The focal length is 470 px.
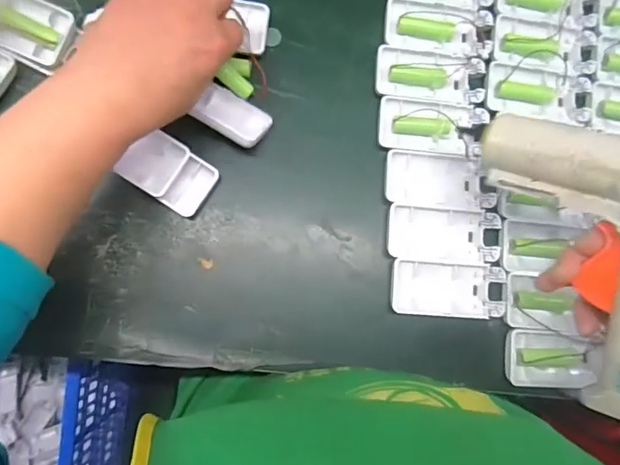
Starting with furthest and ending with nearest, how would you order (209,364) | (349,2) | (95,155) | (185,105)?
(349,2), (209,364), (185,105), (95,155)

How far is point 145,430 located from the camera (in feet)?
0.764

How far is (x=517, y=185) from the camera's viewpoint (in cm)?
31.0

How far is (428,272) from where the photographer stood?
1.292 feet

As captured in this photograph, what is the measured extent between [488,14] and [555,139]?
0.187 m

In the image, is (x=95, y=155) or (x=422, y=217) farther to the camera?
(x=422, y=217)

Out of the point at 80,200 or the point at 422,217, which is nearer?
the point at 80,200

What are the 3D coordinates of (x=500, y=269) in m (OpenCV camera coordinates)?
(0.159, 0.031, 0.390)

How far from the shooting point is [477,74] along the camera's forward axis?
414 mm

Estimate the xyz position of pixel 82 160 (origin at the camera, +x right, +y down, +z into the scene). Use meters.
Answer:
(-0.131, -0.041, 0.271)

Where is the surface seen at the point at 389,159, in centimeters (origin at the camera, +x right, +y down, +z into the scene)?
(6.6, -6.0, 39.0)

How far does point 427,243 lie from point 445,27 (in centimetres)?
19.0

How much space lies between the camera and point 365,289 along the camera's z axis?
0.391m

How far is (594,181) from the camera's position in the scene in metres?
0.276

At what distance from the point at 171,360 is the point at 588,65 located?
0.439m

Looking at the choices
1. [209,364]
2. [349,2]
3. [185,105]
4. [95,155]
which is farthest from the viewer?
[349,2]

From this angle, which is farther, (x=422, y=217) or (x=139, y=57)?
(x=422, y=217)

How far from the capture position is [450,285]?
39.6 centimetres

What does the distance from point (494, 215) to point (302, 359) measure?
19.9 cm

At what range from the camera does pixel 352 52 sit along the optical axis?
41.2 cm

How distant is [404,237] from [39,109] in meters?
0.271

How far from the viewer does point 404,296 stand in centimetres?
38.1

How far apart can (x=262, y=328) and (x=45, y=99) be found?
21.9 cm
